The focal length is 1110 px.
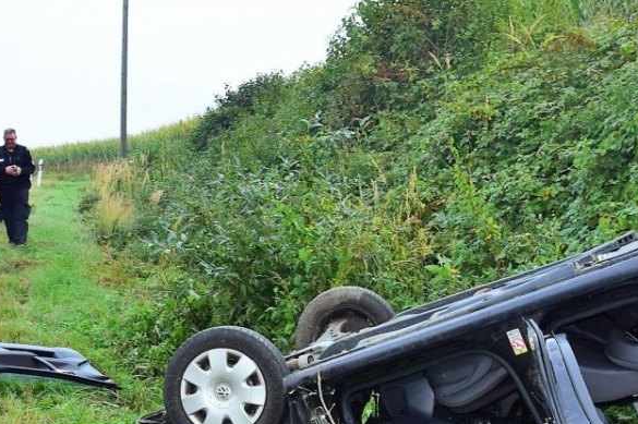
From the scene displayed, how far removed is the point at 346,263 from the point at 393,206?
3206 mm

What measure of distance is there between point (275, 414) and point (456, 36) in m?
13.2

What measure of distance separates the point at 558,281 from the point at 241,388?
1.39 metres

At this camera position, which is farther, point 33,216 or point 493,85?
point 33,216

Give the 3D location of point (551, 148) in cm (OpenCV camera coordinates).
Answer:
(202, -55, 969)

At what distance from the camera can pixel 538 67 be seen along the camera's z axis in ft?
40.4

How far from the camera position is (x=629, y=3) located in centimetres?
1459

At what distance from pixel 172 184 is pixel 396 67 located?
4.98m

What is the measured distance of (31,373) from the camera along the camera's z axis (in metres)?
7.03

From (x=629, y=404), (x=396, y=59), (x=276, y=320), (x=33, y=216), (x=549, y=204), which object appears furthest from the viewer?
(x=33, y=216)

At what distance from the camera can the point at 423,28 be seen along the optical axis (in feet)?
57.1

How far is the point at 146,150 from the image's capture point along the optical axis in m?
36.9

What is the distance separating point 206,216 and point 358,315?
2701 millimetres

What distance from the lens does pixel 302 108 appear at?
2003cm

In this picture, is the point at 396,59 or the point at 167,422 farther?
the point at 396,59

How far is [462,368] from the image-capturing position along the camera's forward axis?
14.5 feet

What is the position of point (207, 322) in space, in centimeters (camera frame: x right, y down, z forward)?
(-78, 77, 775)

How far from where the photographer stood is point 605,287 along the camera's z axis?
3.78m

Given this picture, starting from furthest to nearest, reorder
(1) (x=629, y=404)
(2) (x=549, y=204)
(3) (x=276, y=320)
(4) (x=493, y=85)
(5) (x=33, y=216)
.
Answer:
(5) (x=33, y=216) → (4) (x=493, y=85) → (2) (x=549, y=204) → (3) (x=276, y=320) → (1) (x=629, y=404)

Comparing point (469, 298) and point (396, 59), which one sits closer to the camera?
point (469, 298)

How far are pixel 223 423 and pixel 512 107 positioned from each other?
24.4ft

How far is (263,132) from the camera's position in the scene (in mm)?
21875

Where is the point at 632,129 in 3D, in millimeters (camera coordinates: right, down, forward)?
(2327, -614, 8303)
